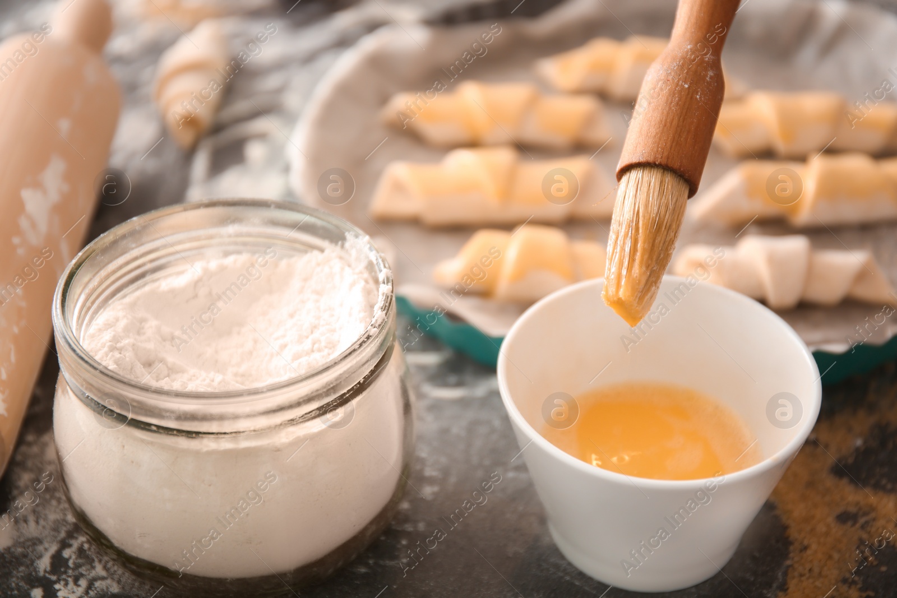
Query: Determine whether the jar rim at (227, 394) is positioned at a distance of less than 100 mm from the camera.
Options: Yes | No
Result: No
Query: distance camera the brush bristles
Options: 318 mm | 649 mm
Result: 318 mm
Query: How far back from the lens is the raw croissant dough at (493, 190)?
Options: 227 mm | 492 mm
Result: 492 mm
